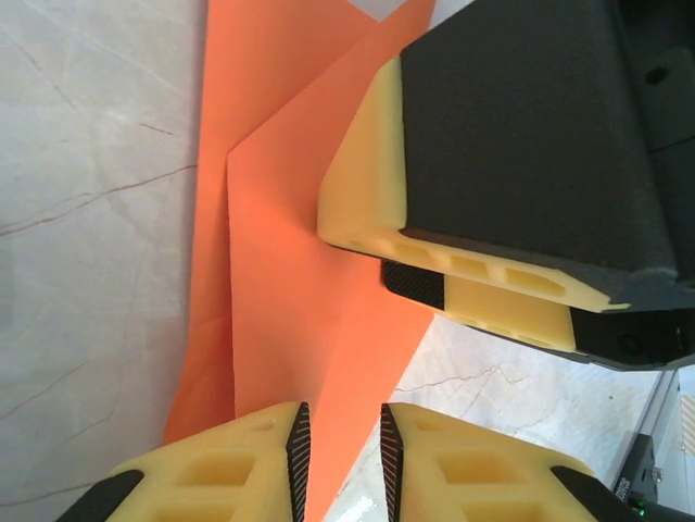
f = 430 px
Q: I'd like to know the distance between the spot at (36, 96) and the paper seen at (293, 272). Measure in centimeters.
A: 7 cm
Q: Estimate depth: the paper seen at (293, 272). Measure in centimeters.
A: 11 cm
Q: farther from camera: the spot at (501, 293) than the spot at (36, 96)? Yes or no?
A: Yes
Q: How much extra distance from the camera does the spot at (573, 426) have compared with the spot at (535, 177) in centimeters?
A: 21 cm
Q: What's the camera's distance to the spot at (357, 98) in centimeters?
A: 13 cm
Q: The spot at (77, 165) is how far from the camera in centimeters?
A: 8 cm
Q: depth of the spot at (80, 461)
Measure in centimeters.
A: 8 cm
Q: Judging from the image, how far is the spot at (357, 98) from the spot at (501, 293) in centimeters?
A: 8 cm
